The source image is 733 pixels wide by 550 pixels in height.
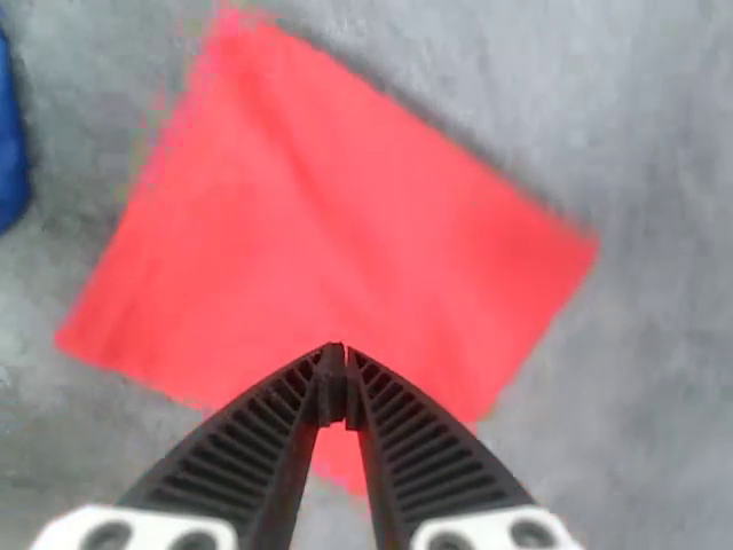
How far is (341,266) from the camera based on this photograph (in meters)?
0.221

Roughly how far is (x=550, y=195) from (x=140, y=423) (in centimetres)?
20.9

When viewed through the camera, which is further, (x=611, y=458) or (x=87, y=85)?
(x=611, y=458)

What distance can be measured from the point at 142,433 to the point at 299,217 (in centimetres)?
12.6

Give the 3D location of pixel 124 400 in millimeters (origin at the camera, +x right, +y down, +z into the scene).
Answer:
(-115, 57, 236)

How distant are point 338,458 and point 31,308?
0.152 meters

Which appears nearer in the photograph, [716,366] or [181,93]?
[181,93]

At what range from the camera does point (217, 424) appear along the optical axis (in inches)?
3.88

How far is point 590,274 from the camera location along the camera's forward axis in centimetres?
22.3

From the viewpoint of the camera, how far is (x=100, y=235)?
21.9cm

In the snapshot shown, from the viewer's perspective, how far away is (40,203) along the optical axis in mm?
216

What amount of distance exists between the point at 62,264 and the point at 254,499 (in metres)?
0.185

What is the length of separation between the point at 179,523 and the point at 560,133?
0.195 m

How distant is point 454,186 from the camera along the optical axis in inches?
8.43

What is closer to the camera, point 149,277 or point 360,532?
point 149,277

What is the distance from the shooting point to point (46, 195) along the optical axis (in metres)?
0.215

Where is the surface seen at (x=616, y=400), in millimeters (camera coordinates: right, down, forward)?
(109, 57, 237)

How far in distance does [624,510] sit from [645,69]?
201 millimetres

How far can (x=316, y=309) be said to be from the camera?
226mm

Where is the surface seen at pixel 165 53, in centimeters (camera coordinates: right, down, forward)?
(-8.2, -8.7, 20.2)

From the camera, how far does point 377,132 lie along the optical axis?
20.9 cm
